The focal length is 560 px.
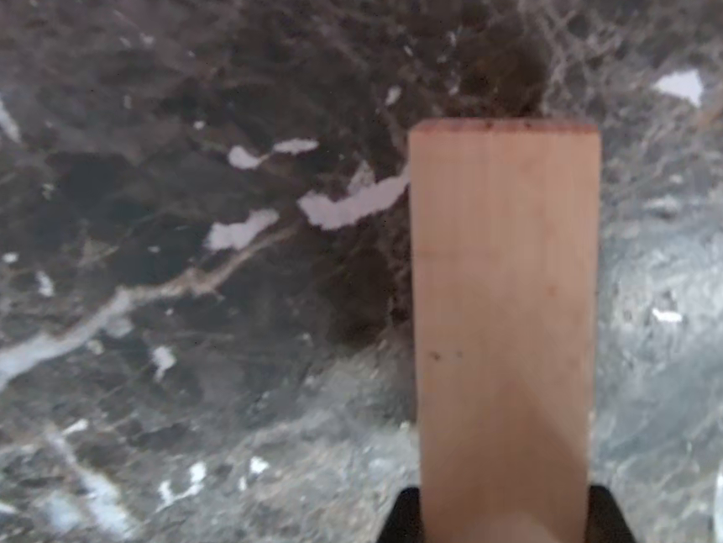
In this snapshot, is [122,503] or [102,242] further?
[122,503]

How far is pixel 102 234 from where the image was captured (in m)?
0.112

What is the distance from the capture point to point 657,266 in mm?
94

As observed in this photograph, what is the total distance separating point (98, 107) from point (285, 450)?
0.068 metres

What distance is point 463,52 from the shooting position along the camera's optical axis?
0.286 ft

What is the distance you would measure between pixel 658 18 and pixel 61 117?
98mm

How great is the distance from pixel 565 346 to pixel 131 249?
77mm

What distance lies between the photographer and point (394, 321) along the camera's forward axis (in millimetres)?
109

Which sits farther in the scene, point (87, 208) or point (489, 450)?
point (87, 208)

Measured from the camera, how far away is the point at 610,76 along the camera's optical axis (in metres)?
0.084

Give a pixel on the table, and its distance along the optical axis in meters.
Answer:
[61,229], 0.113 meters

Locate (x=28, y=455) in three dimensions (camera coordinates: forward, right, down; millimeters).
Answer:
(134, -61, 32)

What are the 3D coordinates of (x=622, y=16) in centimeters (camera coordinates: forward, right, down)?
(8.0, 4.1, -3.8)

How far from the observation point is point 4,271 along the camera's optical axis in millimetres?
119

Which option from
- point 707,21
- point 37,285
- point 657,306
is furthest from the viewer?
point 37,285

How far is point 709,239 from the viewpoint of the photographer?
3.56 inches

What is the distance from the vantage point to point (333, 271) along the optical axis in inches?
4.21

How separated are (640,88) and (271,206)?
0.216ft
